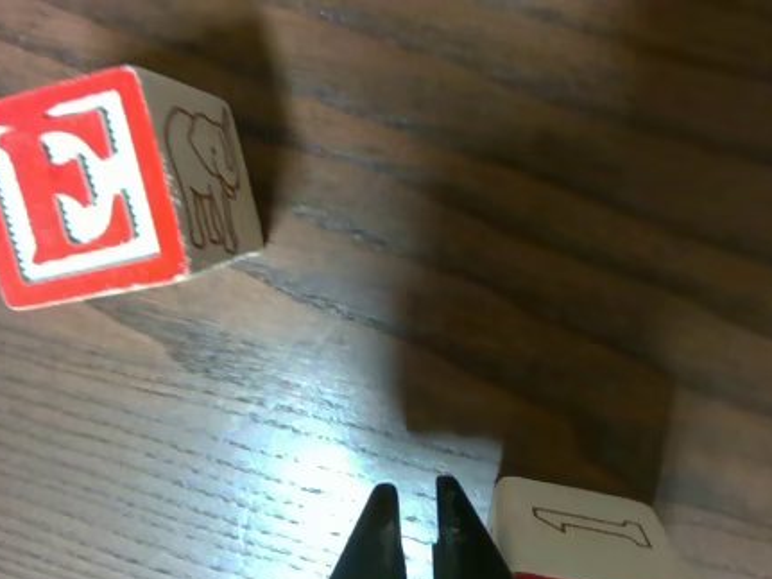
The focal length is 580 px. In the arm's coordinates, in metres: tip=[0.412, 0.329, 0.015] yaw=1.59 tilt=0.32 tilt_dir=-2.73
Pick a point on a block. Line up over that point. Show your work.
Block: pixel (102, 155)
Spot straight below the gripper: (414, 482)
Gap right in the image ≈ -0.039 m
Gap up in the image ≈ 0.059 m
Image right, in the arm's axes = (cos(yaw), sin(yaw)) = (cos(1.59), sin(1.59)) = (-0.019, 1.000)
Image up, in the arm's axes = (-sin(yaw), cos(yaw)) = (-1.000, -0.019)
Move = gap right × image right + gap up × image up = -0.039 × (-0.019, 1.000) + 0.059 × (-1.000, -0.019) = (-0.058, -0.040) m
New position = tip + move = (0.412, 0.329) + (-0.058, -0.040) = (0.354, 0.289) m
Distance to move = √((-0.058)² + (-0.040)²) = 0.070 m
Lined up before the move (within 0.02 m)? 0.070 ≥ 0.02, so no
